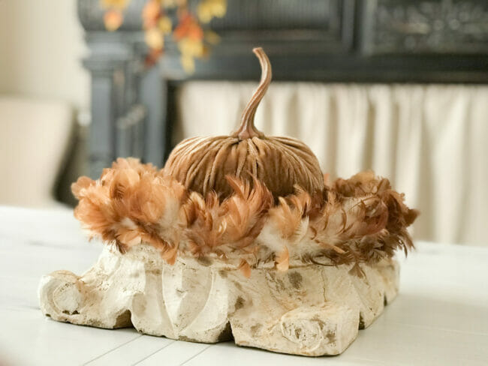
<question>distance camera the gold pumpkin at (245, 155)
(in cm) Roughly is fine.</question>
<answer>95 cm.</answer>
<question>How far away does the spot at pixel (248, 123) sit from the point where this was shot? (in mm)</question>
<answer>986 mm.</answer>
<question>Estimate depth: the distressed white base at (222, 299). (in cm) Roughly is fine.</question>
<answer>92 cm.</answer>
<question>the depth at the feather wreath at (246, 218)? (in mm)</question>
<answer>883 mm.</answer>
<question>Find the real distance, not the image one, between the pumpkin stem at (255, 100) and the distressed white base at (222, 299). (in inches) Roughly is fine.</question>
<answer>8 in.</answer>
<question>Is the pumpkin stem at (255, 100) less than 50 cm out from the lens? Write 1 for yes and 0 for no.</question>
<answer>0</answer>
